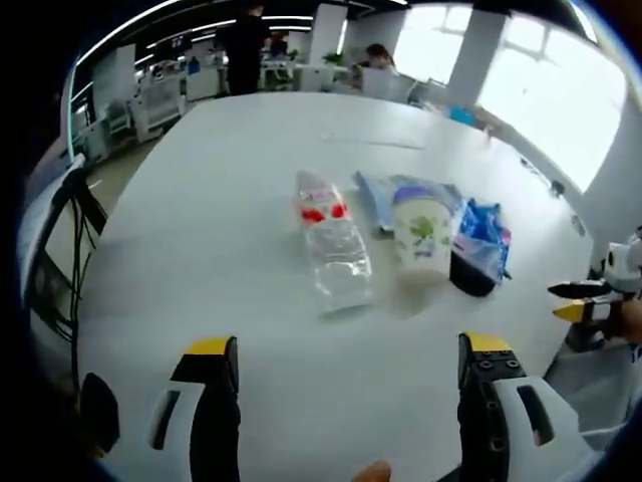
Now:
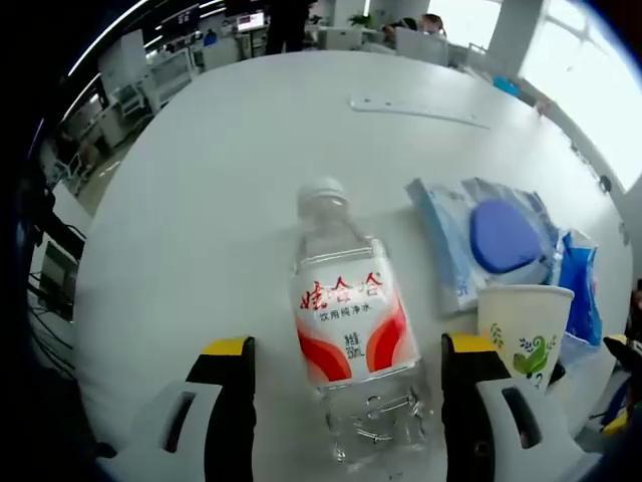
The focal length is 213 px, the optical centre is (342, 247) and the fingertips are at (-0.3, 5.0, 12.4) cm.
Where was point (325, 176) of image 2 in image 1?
[296, 176]
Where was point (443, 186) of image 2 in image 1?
[375, 177]
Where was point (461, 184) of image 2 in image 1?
[389, 178]
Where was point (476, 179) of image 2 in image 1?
[400, 175]
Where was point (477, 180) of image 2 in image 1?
[400, 176]
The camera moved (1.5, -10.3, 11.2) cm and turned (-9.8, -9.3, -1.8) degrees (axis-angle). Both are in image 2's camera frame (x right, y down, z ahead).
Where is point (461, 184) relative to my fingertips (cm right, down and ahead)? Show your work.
Same point in image 1: (389, 178)
Lens distortion: noticeable, but triangulation still works here
With the camera's turn undone = (389, 178) rotated by (9.8, 9.3, 1.8) degrees = (435, 132)
Shift in y = 132 - 184 = -52 px
Pixels from centre = 132 - 247 = -115 px
Depth = (focal length × move down - pixels from centre × move ahead) / shift = (213 × (-10.3) - (-115) × 11.2) / (-52) = (-2193.9 - (-1288)) / (-52) = -905.9 / (-52) = 17.4 cm
Right of the camera ≈ 11.5 cm
Down from the camera ≈ -6.0 cm
Offset = (right, down, depth) - fingertips = (11.5, -6.0, 17.4) - (-0.3, 5.0, 12.4) = (11.8, -11.0, 5.0) cm
Between the fingers? no
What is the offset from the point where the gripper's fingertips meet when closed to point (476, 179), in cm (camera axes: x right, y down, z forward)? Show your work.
Same point in image 1: (400, 175)
Lens distortion: too large to triangulate
Depth ≈ 18.4 cm
Right of the camera ≈ 14.2 cm
Down from the camera ≈ -7.3 cm
Offset = (right, down, depth) - fingertips = (14.2, -7.3, 18.4) - (-0.3, 5.0, 12.4) = (14.5, -12.3, 6.0) cm
Between the fingers? no
